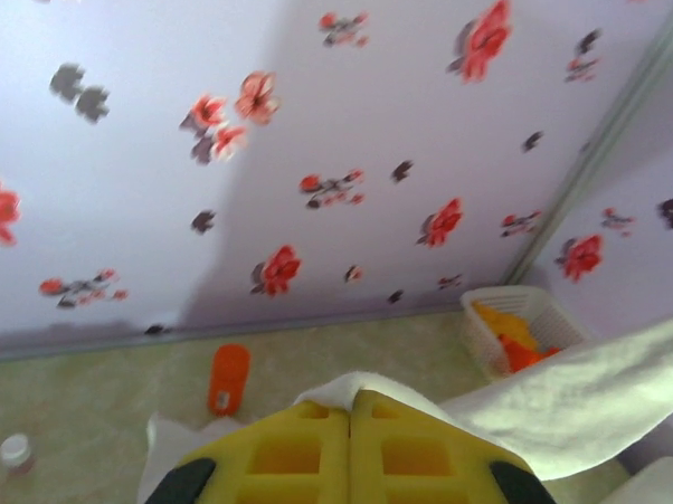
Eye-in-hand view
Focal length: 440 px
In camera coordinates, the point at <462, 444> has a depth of 6.8 centimetres.
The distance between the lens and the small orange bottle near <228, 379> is 61.2 centimetres.
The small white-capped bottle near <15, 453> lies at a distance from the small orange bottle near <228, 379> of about 25.0 centimetres.
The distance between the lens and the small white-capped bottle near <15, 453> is 51.3 centimetres.
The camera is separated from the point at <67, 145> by 52.9 centimetres.
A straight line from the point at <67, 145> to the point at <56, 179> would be 4.9 centimetres long.
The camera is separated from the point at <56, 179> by 54.9 centimetres.
